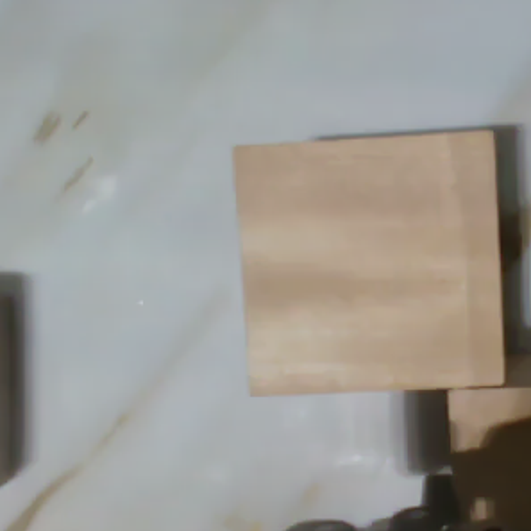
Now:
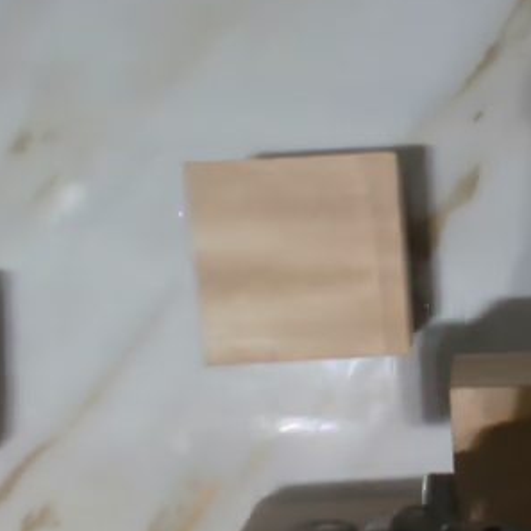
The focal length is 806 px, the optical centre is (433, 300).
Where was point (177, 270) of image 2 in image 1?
[221, 276]
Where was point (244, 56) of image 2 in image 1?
[302, 23]
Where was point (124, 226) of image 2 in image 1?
[161, 223]
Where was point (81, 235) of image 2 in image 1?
[112, 233]
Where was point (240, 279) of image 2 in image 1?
[297, 288]
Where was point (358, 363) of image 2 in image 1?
hidden
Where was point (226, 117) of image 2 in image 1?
[280, 95]
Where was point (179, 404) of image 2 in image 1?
[221, 432]
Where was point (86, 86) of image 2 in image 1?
[120, 60]
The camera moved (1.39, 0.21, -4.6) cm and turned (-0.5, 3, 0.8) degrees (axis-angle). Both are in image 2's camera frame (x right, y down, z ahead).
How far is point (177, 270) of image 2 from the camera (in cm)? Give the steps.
In image 1: (221, 276)
Lens distortion: small
Without the rotation = (221, 276) rotated by (0.5, -3, -0.8) degrees = (175, 272)
Shift in x = 175 - 177 = -2 px, too small to triangulate
Estimated depth ~ 28.8 cm
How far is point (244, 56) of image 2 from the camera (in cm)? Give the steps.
In image 1: (302, 23)
Lens distortion: small
Without the rotation = (302, 23) rotated by (0.5, -3, -0.8) degrees = (254, 14)
Shift in y = 14 - 56 = -42 px
Pixels from centre = 14 - 300 = -286 px
Depth = (focal length * move down - pixels from centre * move ahead) / shift = (806 * 0.21 - (-286) * (-4.6)) / (-42) = (169.26 - 1315.6) / (-42) = -1146.34 / (-42) = 27.3 cm
